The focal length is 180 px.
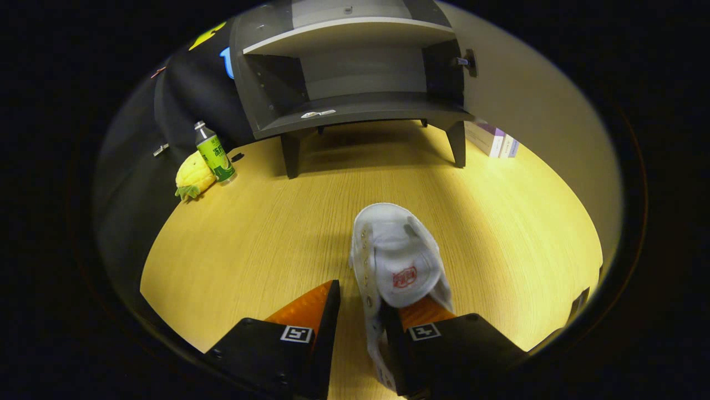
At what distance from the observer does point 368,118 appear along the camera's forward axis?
0.810ft

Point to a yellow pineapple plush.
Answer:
[194, 176]

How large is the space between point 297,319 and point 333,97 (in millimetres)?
547

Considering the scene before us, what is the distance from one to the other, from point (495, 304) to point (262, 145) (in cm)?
77.7

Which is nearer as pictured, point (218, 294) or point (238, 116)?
point (218, 294)

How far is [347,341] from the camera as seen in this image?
0.135 m

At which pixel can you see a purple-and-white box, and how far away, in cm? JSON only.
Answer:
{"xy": [493, 138], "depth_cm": 28.4}

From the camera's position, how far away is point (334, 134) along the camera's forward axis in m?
0.505

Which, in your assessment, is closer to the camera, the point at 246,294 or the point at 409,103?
the point at 246,294

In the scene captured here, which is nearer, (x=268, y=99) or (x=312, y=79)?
(x=268, y=99)

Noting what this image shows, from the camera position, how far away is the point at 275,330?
0.063 metres

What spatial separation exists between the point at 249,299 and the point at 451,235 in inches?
11.04

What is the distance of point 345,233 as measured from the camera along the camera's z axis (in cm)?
23.9

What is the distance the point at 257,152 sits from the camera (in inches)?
20.55

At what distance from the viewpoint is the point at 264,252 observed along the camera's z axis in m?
0.230

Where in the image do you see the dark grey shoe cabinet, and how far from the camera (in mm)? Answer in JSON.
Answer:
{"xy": [355, 109], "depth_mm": 260}

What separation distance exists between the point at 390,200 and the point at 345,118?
0.161 m

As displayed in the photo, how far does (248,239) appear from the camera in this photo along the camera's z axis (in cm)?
25.0

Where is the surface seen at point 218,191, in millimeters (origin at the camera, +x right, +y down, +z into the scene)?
(-380, -49, 384)

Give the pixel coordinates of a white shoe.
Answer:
[396, 250]

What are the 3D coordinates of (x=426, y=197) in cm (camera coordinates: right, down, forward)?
(10.3, -1.7, 26.6)

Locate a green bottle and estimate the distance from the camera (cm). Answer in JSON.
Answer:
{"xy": [213, 153], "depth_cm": 33.0}
